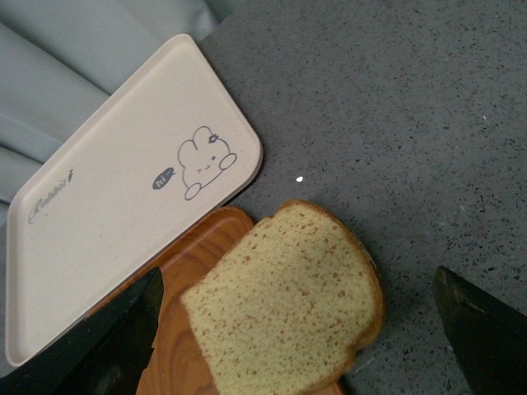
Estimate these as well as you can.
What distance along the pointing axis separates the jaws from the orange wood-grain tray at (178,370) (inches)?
Close to 3.3 inches.
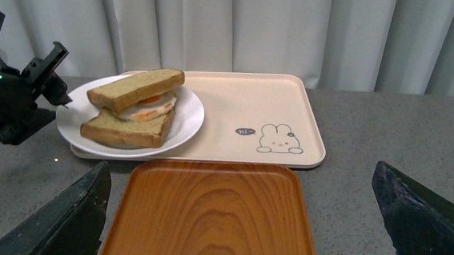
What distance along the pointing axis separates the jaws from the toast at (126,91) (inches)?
Close to 14.0 inches.
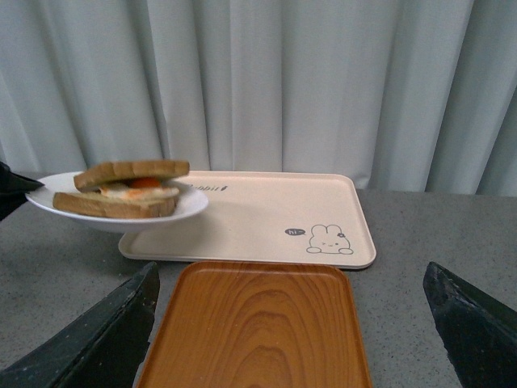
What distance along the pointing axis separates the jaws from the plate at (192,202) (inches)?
Close to 12.0 inches.
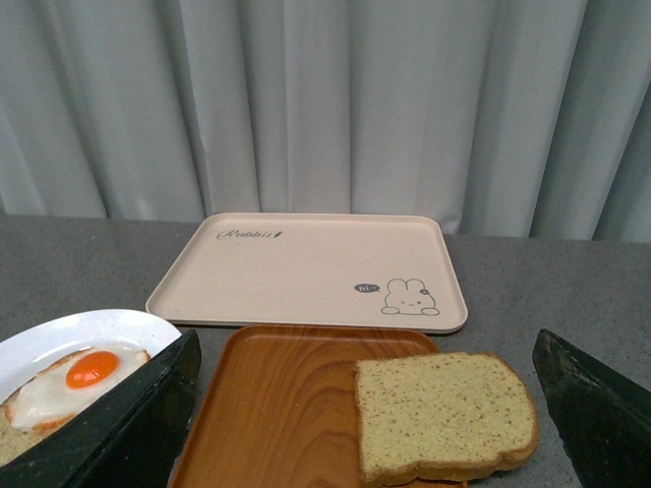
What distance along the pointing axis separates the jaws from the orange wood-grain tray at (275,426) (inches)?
Close to 6.0 inches.
